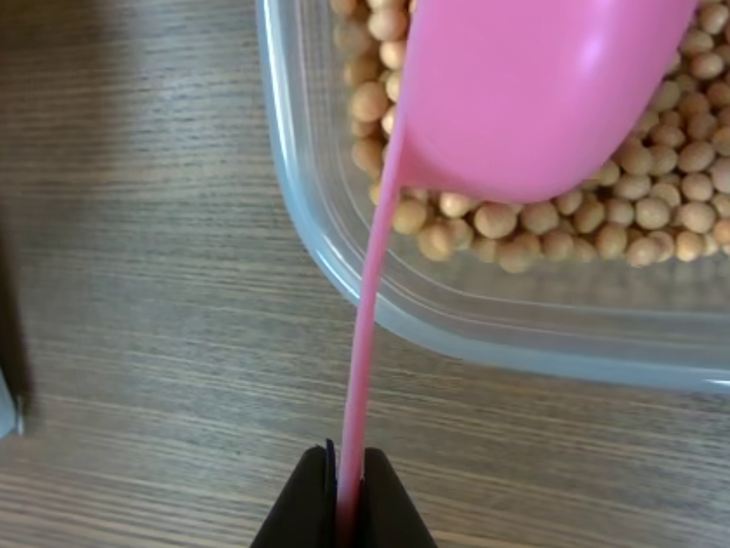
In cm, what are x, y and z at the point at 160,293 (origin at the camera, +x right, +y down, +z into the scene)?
(-7.4, 0.7, 20.2)

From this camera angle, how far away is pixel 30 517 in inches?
10.21

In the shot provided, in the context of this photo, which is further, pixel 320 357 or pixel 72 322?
pixel 72 322

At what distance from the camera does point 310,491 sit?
7.6 centimetres

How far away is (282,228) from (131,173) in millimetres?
58

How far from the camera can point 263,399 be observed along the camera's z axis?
205 millimetres

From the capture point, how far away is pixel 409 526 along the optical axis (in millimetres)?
67

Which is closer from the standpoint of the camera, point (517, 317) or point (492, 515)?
point (517, 317)

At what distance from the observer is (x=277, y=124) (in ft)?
0.312

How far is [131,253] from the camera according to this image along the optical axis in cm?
20.0

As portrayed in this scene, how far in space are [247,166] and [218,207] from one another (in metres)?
0.018

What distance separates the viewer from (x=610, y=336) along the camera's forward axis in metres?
0.098

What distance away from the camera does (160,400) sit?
21.7cm

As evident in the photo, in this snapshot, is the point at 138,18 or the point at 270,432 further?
the point at 270,432

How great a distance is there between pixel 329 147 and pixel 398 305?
0.031m

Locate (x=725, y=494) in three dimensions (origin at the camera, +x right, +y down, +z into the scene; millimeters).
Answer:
(108, 66, 172)

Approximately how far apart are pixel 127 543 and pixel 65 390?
0.076 m
